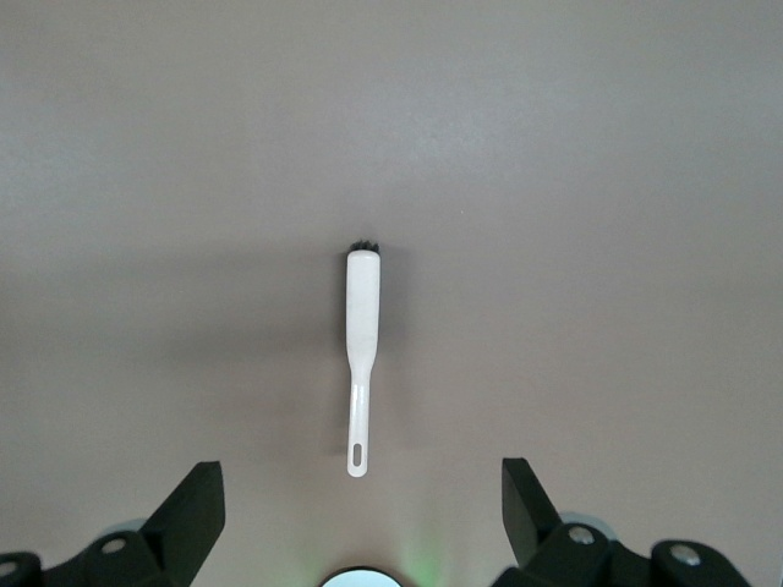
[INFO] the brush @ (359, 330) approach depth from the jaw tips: 41.1 cm
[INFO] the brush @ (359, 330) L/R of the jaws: left
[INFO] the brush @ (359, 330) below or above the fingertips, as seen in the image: above
